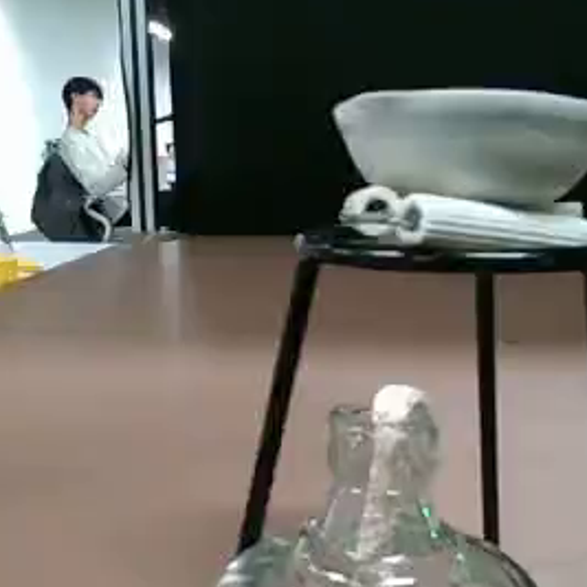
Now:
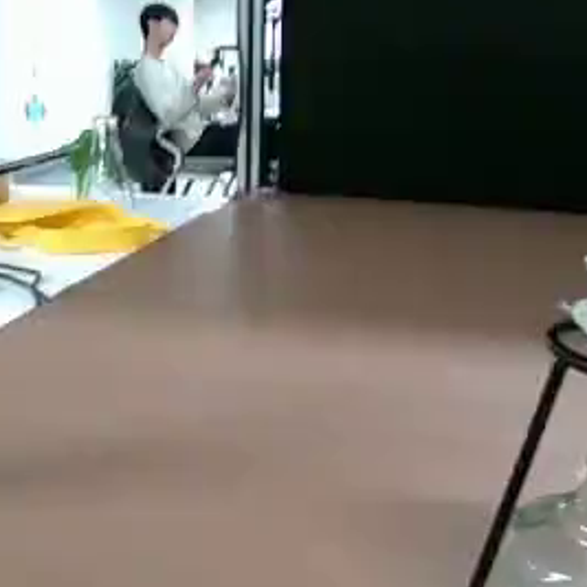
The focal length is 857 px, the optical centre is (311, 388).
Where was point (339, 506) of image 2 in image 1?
[125, 525]
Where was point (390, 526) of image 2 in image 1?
[183, 544]
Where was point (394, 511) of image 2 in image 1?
[195, 526]
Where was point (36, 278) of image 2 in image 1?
out of view
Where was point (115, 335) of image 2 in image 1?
out of view
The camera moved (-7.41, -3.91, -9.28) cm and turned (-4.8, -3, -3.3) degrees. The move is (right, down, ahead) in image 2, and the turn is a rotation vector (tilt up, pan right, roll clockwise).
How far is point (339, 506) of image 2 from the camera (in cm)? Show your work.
Same point in image 1: (125, 525)
Lens distortion: small
Corrected for the turn = (125, 525) rotated by (4.8, 3, 3.3) degrees = (168, 442)
Parallax in x = 168 − 339 = -171 px
Pixels from centre = 168 − 311 = -143 px
Depth = (focal length × move right − pixels from centre × move ahead) ÷ parallax = (857 × (-7.41) − (-143) × (-9.28)) ÷ (-171) = (-6350.37 − 1327.04) ÷ (-171) = -7677.41 ÷ (-171) = 44.9 cm
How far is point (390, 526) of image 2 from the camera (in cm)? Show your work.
Same point in image 1: (183, 544)
Lens distortion: small
Corrected for the turn = (183, 544) rotated by (4.8, 3, 3.3) degrees = (223, 464)
Parallax in x = 223 − 390 = -167 px
Pixels from centre = 223 − 311 = -88 px
Depth = (focal length × move right − pixels from centre × move ahead) ÷ parallax = (857 × (-7.41) − (-88) × (-9.28)) ÷ (-167) = (-6350.37 − 816.64) ÷ (-167) = -7167.01 ÷ (-167) = 42.9 cm
